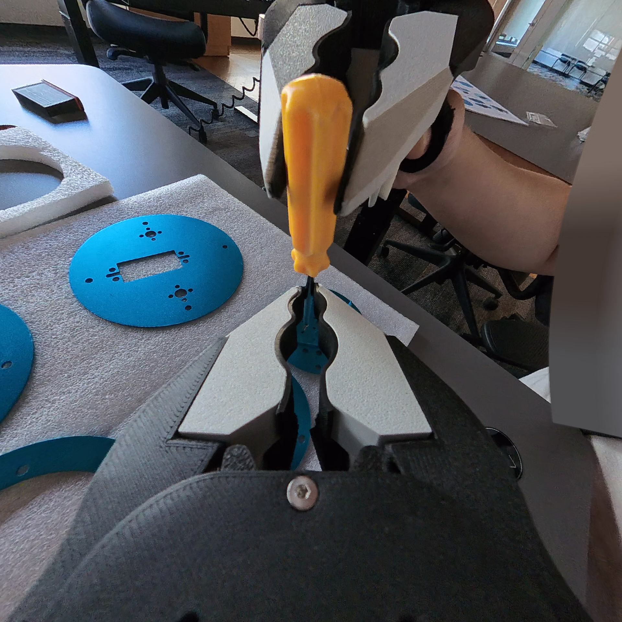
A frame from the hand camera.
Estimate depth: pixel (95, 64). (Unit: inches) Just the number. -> 42.8
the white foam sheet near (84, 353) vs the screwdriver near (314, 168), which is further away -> white foam sheet
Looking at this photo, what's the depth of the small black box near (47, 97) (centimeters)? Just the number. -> 29.7
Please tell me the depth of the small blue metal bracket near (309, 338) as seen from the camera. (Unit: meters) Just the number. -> 0.194
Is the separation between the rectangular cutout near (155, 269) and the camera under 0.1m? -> no
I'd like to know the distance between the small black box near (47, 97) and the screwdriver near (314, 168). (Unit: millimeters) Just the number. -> 429
